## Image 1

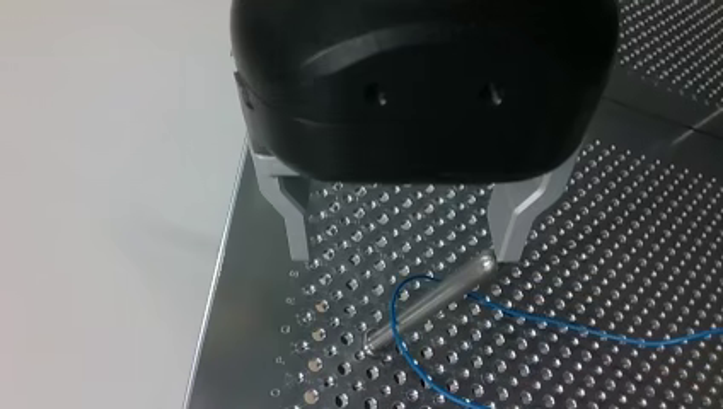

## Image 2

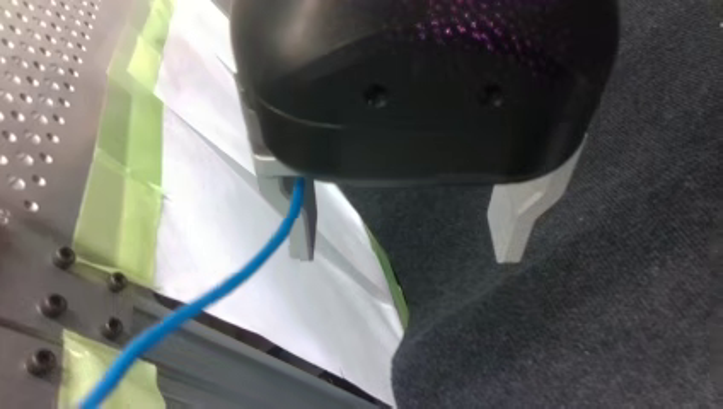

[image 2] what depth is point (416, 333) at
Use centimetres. Estimated at 57.9 cm.
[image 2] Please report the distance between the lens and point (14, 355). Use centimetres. It's 20.3 cm away.
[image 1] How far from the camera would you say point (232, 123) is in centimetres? Point (232, 123) sits about 40.5 cm away.
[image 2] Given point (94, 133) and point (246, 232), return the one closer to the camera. Going with point (94, 133).
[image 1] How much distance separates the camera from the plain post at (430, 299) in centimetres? 27.2 cm.
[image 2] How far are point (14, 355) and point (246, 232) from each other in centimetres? The distance is about 23.8 cm.
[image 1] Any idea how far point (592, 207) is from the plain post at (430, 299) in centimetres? Around 29.3 cm, point to point.
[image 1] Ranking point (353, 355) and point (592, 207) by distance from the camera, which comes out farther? The farther one is point (592, 207).
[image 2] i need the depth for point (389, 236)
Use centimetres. Roughly 77.8 cm.
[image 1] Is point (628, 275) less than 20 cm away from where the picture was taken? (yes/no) No
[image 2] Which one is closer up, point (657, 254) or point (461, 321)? The closer one is point (657, 254).
